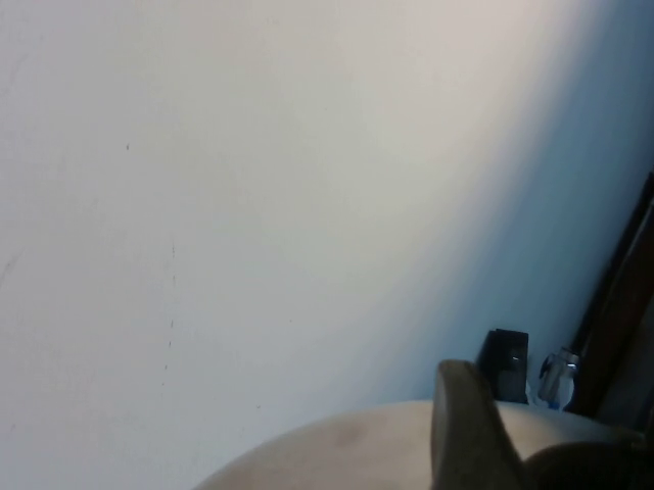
Input: Tell me the distance from the camera to the blank wall near [257, 204]. Measure in m.
Output: Around 0.460 m.
Input: Between point [203, 14] and the blank wall near [257, 204], what's the distance? Measure in m.
Output: Just about 0.141 m.
Input: Measured from the camera, is point [203, 14] farther than point [281, 290]?
Output: no
Input: Check: point [178, 287] nearer than 0.27 m to camera?
Output: no
Input: How far does point [406, 249] lie from the point of view of this shot? Measure in m.
Output: Its depth is about 0.626 m.
